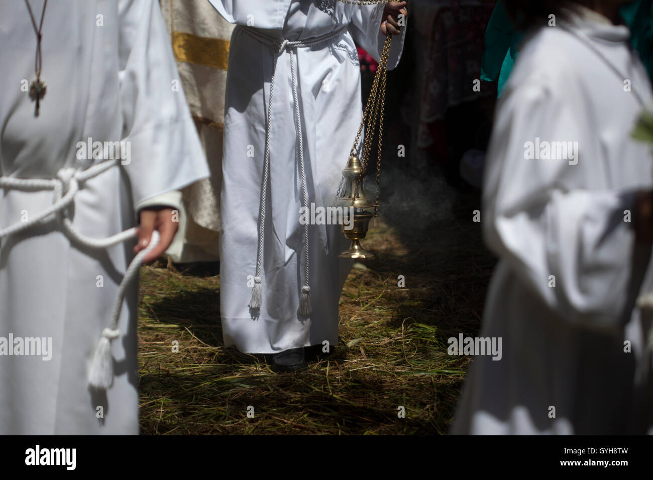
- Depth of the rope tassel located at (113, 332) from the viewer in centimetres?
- ~199cm.
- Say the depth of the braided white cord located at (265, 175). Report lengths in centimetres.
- ~295cm.
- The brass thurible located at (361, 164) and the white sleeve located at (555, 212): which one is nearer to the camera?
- The white sleeve.
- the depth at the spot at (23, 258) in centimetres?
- ~199cm.
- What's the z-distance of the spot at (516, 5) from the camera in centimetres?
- ~179cm.
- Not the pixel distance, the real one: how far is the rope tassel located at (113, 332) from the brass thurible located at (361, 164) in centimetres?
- ~103cm.
